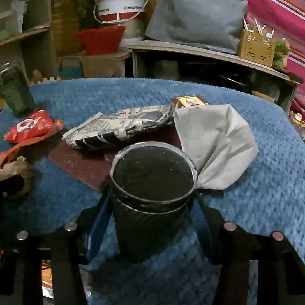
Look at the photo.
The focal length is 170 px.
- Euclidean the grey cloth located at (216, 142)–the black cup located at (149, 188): 7.6 cm
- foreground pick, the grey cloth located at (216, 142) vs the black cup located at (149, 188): the black cup
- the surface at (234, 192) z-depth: 17.5 cm
